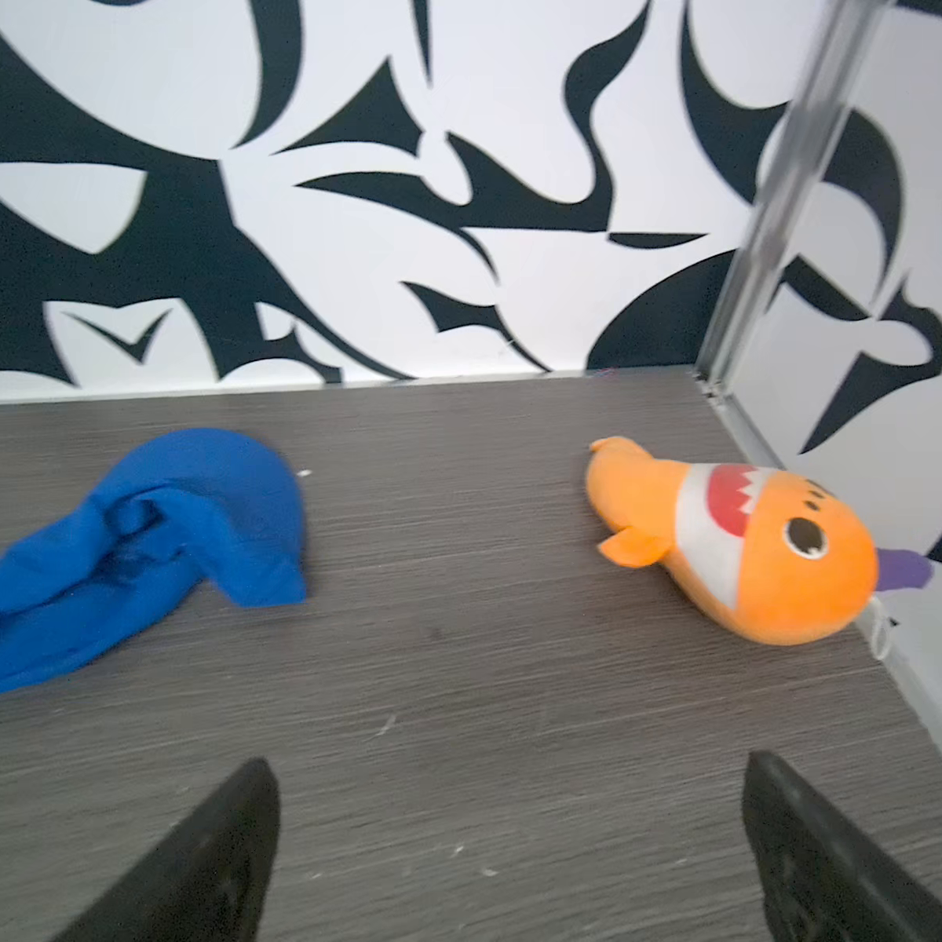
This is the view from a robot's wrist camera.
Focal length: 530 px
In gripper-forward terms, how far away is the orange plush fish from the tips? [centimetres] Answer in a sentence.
Looking down the gripper's axis, the fingertips are behind the orange plush fish by 18.9 cm.

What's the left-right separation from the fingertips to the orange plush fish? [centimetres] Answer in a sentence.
In the left-right direction, the orange plush fish is displaced from the claw by 14.5 cm to the right.

